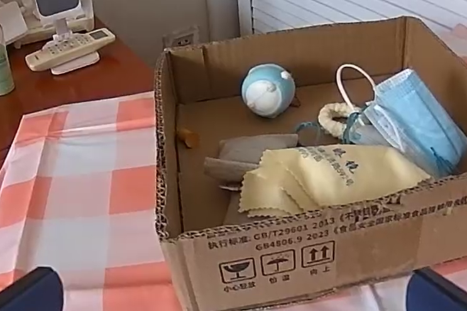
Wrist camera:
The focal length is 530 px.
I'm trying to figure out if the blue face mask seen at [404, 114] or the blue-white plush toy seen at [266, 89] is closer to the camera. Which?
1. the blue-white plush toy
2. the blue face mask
2

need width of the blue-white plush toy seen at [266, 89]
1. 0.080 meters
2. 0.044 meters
2

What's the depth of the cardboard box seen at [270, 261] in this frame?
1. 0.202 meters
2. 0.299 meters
2

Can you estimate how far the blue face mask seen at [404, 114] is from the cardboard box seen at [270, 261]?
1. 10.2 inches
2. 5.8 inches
2

